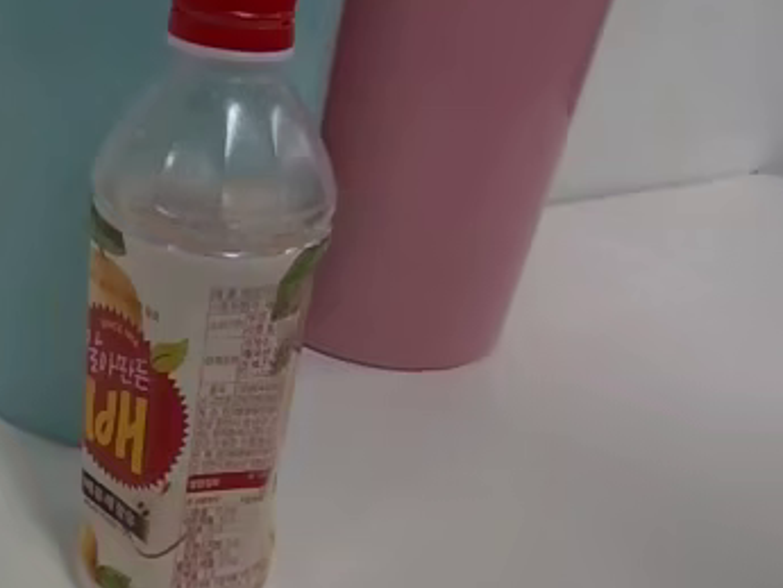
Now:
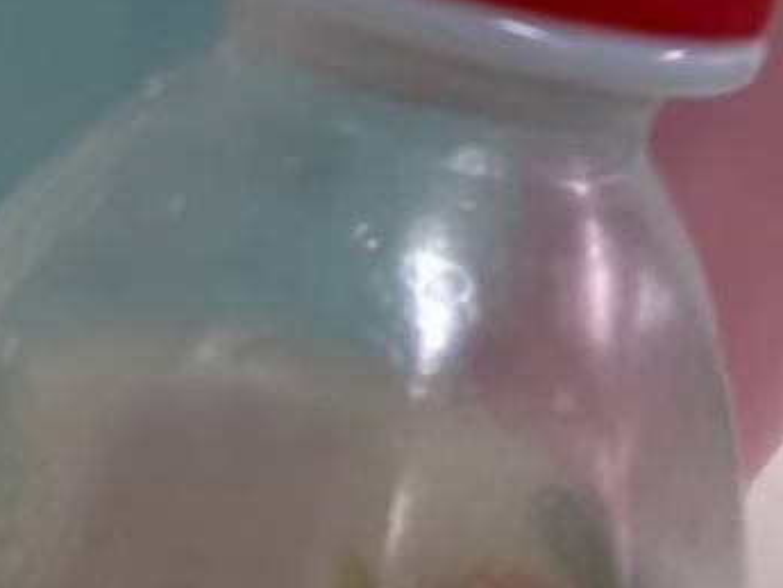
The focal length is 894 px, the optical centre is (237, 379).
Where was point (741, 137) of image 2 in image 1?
[436, 84]
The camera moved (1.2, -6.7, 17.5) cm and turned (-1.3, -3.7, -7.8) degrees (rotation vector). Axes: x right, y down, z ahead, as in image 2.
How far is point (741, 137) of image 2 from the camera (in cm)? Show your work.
In image 1: (436, 84)
Lens distortion: small
Corrected for the turn = (436, 84) rotated by (1.3, 3.7, 7.8) degrees = (540, 90)
Shift in x = 540 − 741 = -201 px
Pixels from centre = 540 − 237 = 303 px
Depth = (focal length × move right − pixels from centre × move ahead) / shift = (894 × 1.2 − 303 × 17.5) / (-201) = (1072.8 − 5302.5) / (-201) = -4229.7 / (-201) = 21.0 cm
